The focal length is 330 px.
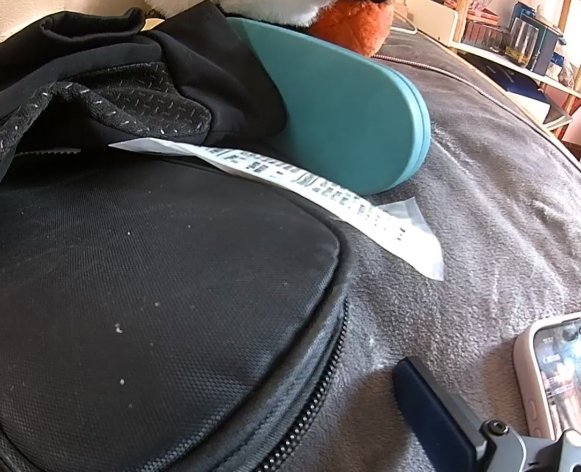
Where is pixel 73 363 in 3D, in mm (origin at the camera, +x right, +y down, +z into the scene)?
(-38, 22, 46)

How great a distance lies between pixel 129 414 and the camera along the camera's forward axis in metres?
0.043

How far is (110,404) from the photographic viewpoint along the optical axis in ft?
0.142

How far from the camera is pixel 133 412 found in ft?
0.143

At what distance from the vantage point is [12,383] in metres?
0.039

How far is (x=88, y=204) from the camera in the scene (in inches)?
3.13

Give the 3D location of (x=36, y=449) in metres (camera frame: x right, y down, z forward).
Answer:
(-0.040, 0.034, 0.033)

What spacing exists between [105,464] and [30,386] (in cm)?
2.0

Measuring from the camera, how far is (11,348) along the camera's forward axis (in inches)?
1.72

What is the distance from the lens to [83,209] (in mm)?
78

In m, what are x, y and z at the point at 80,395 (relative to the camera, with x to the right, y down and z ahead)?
(-0.035, 0.026, 0.042)

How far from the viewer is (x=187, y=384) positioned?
0.049 m

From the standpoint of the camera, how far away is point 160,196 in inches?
3.34
